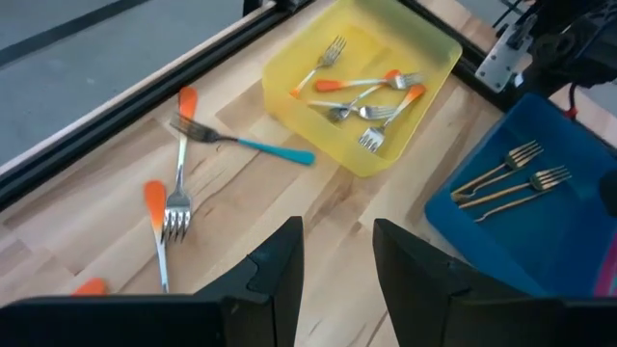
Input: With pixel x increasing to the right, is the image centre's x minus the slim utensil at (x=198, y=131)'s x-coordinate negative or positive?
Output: positive
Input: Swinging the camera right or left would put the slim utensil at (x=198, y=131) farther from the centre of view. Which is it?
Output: right
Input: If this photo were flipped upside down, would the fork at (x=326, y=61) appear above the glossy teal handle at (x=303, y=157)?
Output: no
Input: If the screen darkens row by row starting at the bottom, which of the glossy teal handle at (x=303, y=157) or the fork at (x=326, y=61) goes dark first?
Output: the glossy teal handle
